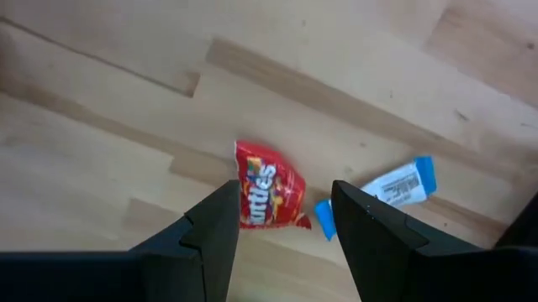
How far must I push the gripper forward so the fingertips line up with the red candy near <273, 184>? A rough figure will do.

6 cm from the fingertips.

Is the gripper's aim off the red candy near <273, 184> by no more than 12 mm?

nope

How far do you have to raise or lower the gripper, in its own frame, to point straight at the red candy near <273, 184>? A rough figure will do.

Go 3 cm down.

